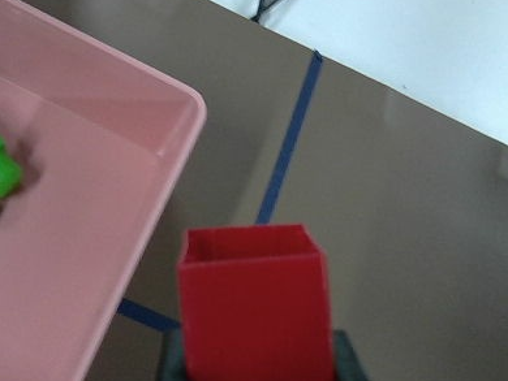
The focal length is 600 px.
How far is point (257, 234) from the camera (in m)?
0.147
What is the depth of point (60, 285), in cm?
38.2
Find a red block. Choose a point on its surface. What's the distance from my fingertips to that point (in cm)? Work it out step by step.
Where the fingertips would meet: at (255, 371), depth ≈ 16.0 cm
Red block: at (252, 282), depth ≈ 12.3 cm
Forward = object depth − fingertip depth = 12.3 − 16.0 = -3.7 cm
Right of the fingertips ≈ -0.3 cm
Down from the fingertips ≈ -3.2 cm
Straight-line distance = √(forward² + right² + down²) = √((-3.7)² + (-0.3)² + (-3.2)²) = 4.9 cm
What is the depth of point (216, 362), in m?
0.124
